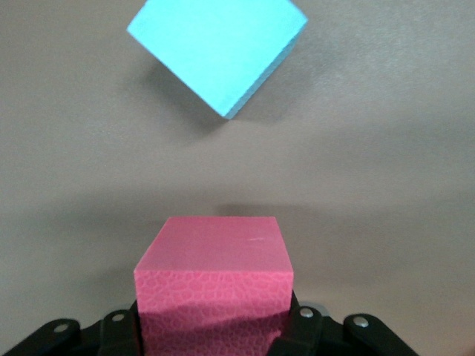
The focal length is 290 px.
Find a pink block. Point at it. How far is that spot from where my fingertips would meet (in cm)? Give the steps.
Where the fingertips would meet: pixel (220, 283), depth ≈ 16.4 cm
Pink block: pixel (215, 276), depth ≈ 10.7 cm
Ahead = object depth - fingertip depth = 10.7 - 16.4 = -5.7 cm
Right of the fingertips ≈ 0.2 cm
Down from the fingertips ≈ -2.3 cm
Straight-line distance = sqrt(ahead^2 + right^2 + down^2) = sqrt((-5.7)^2 + 0.2^2 + (-2.3)^2) = 6.1 cm
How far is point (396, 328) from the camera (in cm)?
21.6
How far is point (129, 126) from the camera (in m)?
0.199
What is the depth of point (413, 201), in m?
0.200
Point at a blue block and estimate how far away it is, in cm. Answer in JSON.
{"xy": [223, 46], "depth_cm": 12.7}
